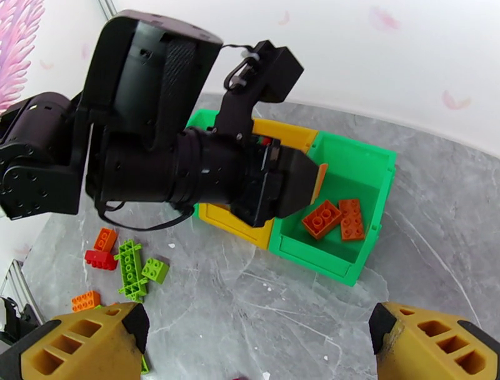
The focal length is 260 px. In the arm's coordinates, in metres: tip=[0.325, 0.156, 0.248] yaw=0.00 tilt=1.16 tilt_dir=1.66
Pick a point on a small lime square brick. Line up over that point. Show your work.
Small lime square brick: pixel (155, 269)
Where the gripper would land: (298, 351)
Gap right in the picture ≈ -0.203 m
Gap up in the picture ≈ 0.118 m
Picture right, in the arm's axes = (cos(yaw), sin(yaw)) = (cos(0.00), sin(0.00)) = (1.000, 0.000)
Picture up, in the arm's axes = (-sin(yaw), cos(yaw)) = (0.000, 1.000)
Move = gap right × picture right + gap up × picture up = -0.203 × (1.000, 0.000) + 0.118 × (0.000, 1.000) = (-0.203, 0.118) m
Goal = tip + move = (0.325, 0.156) + (-0.203, 0.118) = (0.122, 0.274) m
Distance to move = √((-0.203)² + 0.118²) = 0.235 m
Lined up before the move (within 0.02 m)? 0.235 ≥ 0.02, so no
